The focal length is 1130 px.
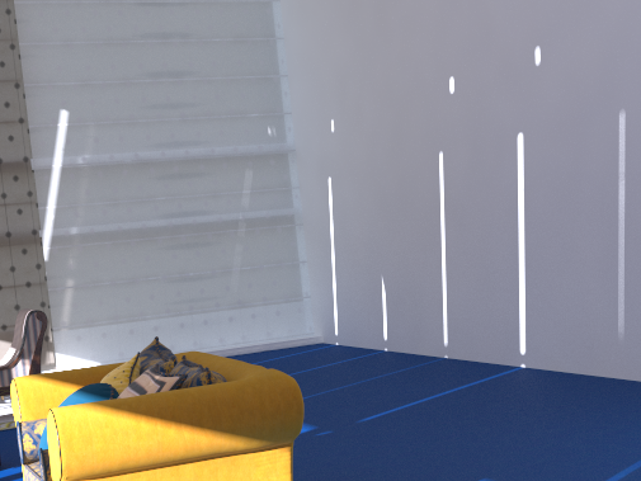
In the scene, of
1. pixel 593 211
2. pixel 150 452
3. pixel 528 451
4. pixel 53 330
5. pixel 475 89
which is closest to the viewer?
pixel 150 452

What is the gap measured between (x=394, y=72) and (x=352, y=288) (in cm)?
294

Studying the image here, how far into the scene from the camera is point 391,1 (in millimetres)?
12258

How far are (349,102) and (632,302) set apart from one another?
18.3 ft

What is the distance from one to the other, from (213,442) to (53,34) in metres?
10.7

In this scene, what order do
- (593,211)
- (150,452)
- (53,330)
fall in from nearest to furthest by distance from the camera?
1. (150,452)
2. (593,211)
3. (53,330)

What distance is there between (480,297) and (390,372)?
116 cm

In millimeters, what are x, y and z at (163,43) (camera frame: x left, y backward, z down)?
(2009, -14691, -2510)

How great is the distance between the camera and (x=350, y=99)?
531 inches

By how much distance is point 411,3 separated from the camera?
38.8 ft

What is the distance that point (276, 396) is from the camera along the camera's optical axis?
4.52 metres

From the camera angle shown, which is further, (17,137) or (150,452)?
(17,137)

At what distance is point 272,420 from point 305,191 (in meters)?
10.7

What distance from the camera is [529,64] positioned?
9885mm

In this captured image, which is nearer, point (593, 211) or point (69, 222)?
point (593, 211)

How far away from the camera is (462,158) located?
36.5 ft

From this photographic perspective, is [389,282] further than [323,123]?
No

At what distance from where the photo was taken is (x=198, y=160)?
1480cm

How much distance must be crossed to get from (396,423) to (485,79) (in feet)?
12.9

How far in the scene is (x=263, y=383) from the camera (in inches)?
179

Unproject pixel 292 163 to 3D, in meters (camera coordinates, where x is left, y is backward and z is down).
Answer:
(0.37, -15.29, -1.04)

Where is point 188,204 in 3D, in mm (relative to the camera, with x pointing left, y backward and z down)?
(1705, -14731, -454)

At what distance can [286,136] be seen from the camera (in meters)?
15.3
